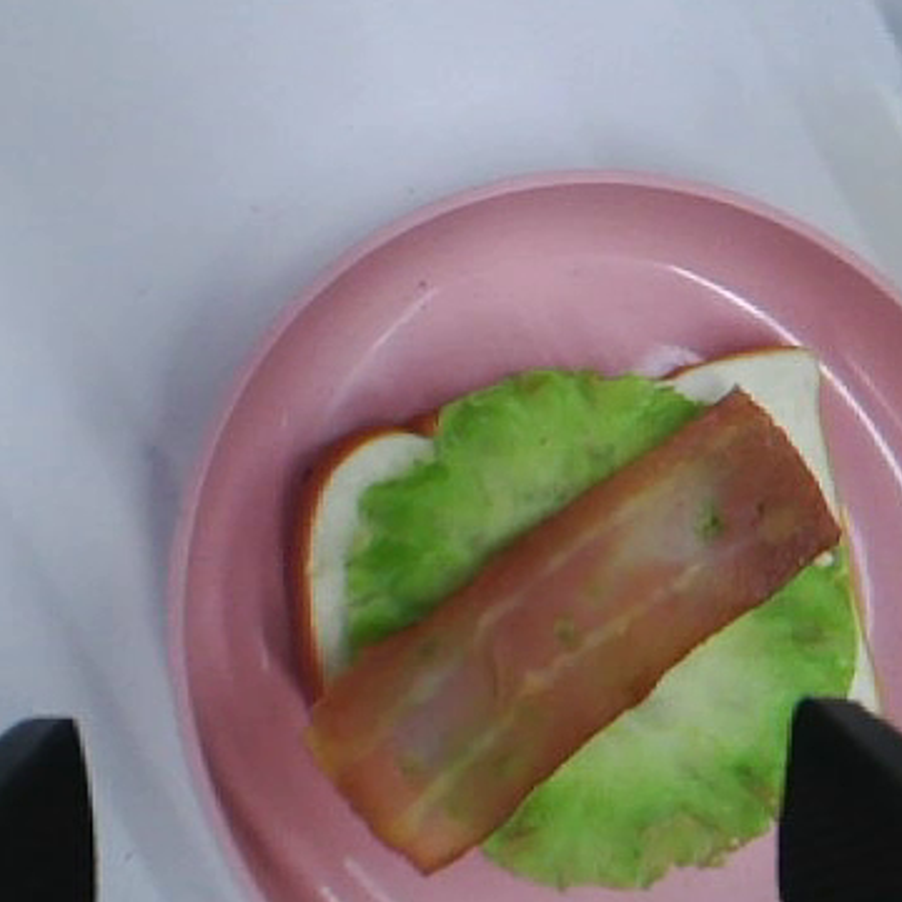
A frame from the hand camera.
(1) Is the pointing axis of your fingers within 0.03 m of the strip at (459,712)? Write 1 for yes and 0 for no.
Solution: 0
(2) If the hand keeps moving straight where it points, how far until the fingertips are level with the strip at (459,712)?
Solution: Close to 12 cm.
